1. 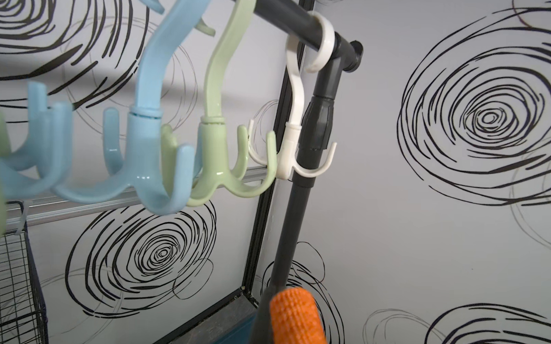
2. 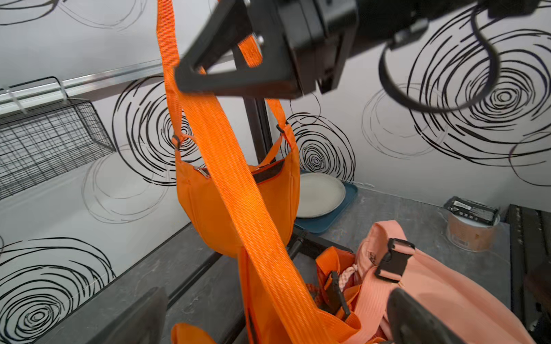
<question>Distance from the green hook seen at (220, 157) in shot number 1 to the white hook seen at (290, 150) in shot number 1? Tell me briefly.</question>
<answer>~0.092 meters</answer>
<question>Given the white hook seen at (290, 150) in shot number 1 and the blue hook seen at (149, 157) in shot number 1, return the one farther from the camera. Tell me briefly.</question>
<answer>The white hook is more distant.</answer>
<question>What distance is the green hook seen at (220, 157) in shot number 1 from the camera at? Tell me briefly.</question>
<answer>Close to 0.136 meters.</answer>
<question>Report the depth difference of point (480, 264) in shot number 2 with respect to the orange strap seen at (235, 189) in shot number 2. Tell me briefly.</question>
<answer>Point (480, 264) in shot number 2 sits 0.270 meters further back.</answer>
